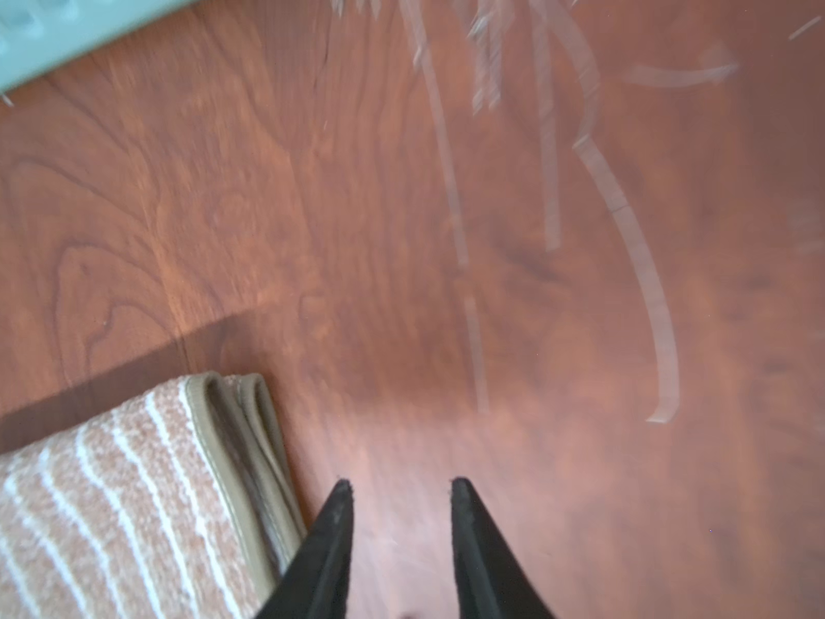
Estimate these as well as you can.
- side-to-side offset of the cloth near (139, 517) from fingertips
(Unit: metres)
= left: 0.111
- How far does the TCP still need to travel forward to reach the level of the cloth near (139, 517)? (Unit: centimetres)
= 2.7
